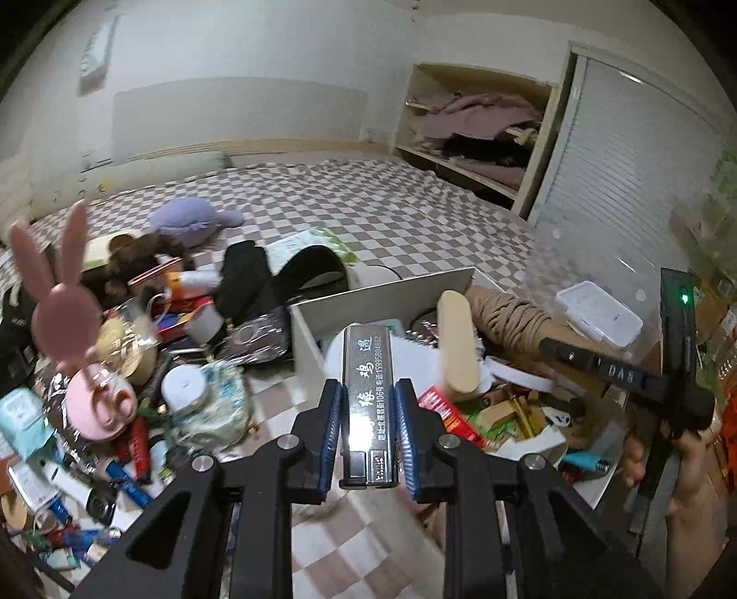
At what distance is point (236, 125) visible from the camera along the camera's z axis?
2.852 ft

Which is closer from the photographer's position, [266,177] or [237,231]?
[237,231]

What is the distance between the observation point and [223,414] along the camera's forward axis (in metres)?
0.24

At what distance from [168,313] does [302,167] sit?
33.79 inches

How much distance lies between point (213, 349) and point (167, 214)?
331 millimetres

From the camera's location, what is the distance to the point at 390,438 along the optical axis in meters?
0.10

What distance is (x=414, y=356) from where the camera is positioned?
0.25 metres

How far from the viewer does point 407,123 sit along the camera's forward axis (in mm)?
1244

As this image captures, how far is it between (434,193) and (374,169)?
0.29 meters

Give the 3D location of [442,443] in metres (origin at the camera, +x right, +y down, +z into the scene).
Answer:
(0.022, 0.037, 0.075)

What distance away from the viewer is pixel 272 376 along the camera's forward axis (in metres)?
0.32

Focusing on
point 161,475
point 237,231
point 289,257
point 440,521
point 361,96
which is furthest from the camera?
point 361,96

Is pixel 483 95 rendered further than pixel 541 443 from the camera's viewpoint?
Yes

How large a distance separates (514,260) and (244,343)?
691 millimetres

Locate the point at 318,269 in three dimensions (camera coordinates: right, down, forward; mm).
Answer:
(-68, -67, 398)

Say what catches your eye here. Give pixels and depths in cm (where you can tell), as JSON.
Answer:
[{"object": "tube", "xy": [506, 313], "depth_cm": 27.7}, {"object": "pale wooden stick", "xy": [456, 341], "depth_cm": 25.0}, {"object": "pink rabbit-ear fan", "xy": [64, 313]}, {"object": "black pouch", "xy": [243, 276], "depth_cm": 36.5}, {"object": "white box", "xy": [383, 295], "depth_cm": 30.5}, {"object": "silver metal lighter", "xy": [368, 396], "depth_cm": 11.8}]

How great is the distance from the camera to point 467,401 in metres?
0.24

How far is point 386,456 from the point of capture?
0.325 feet
